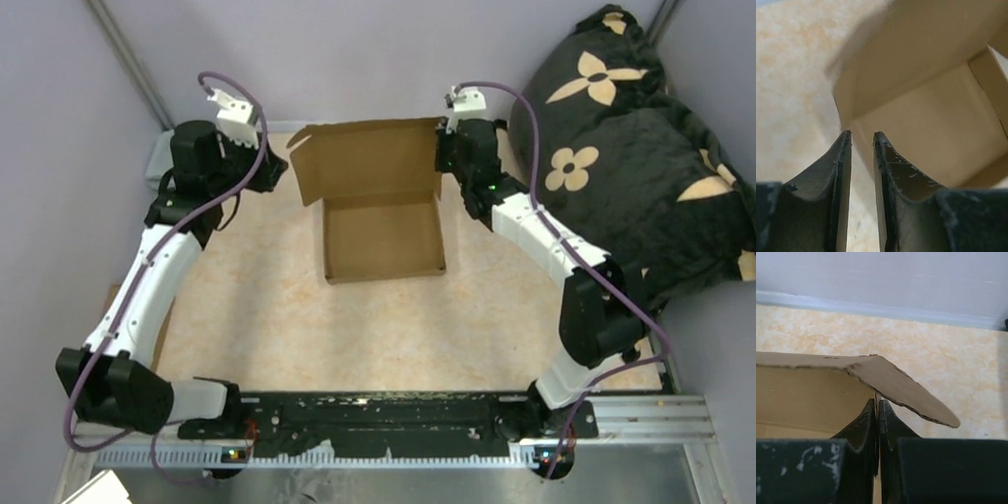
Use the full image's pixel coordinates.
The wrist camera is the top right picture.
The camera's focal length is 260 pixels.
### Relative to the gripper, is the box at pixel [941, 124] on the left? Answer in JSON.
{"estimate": false}

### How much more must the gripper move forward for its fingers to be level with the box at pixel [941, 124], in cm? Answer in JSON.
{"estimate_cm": 18.2}

